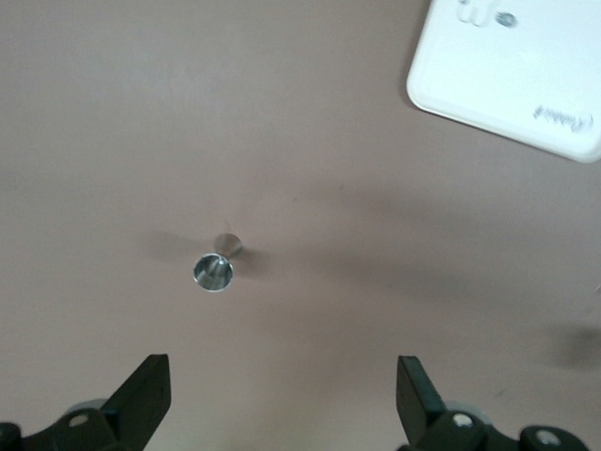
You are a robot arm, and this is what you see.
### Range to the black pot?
I can't tell, because I don't see any black pot.

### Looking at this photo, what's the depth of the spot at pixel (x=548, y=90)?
Roughly 53 centimetres.

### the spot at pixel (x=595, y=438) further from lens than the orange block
The camera can't see the orange block from here.

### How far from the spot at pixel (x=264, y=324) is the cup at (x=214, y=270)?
Just about 17 centimetres.

